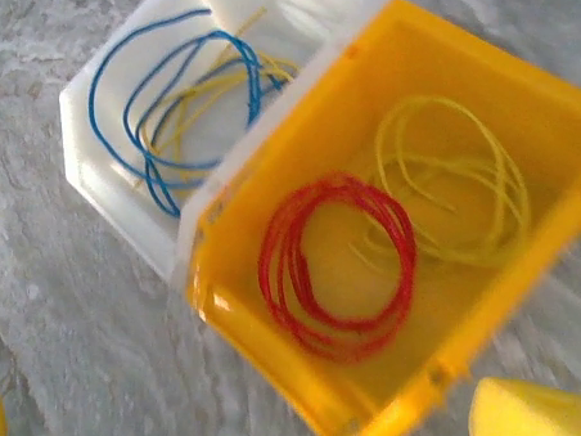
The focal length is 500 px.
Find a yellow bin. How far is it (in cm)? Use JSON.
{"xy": [570, 140], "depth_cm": 20.0}
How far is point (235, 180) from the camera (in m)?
0.233
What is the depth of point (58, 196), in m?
0.367
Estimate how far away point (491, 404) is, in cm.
8.8
